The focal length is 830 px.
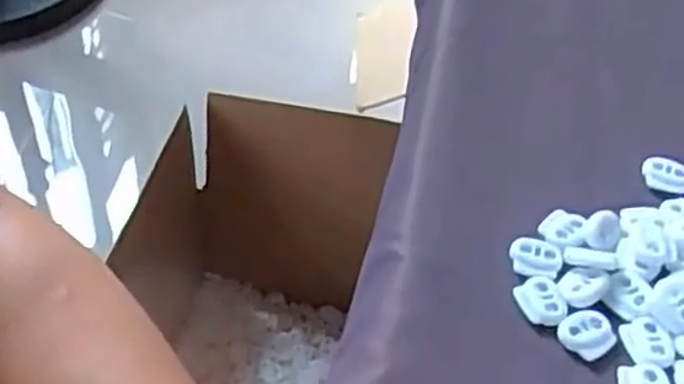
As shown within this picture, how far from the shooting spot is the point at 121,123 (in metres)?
2.069

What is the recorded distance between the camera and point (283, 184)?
0.823 meters

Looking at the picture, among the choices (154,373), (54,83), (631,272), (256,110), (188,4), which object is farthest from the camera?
(54,83)

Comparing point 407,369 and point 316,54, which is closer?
point 407,369

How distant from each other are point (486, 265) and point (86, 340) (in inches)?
6.81

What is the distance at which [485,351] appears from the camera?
338 millimetres

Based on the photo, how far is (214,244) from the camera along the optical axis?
894 millimetres

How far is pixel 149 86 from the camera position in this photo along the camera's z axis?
1.958m

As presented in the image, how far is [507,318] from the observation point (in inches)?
13.71

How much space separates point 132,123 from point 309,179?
1333 mm

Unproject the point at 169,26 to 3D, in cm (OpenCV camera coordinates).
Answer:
(-38.2, -36.5, 180.3)

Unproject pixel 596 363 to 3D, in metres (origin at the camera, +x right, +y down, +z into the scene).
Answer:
(0.100, 0.068, 0.336)

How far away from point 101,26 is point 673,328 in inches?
68.46

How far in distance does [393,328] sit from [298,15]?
54.45 inches

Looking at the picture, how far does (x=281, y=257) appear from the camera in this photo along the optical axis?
2.921ft

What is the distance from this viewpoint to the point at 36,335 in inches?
10.65

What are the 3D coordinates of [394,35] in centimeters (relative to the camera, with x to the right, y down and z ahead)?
(10.6, -32.1, 169.5)

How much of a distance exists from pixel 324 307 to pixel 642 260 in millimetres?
604

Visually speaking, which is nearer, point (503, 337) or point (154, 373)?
point (154, 373)

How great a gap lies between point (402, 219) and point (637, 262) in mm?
102

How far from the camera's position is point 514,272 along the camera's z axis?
14.22 inches

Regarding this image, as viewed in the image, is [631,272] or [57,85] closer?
[631,272]

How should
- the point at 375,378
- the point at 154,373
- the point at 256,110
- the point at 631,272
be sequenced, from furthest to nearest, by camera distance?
the point at 256,110
the point at 631,272
the point at 375,378
the point at 154,373
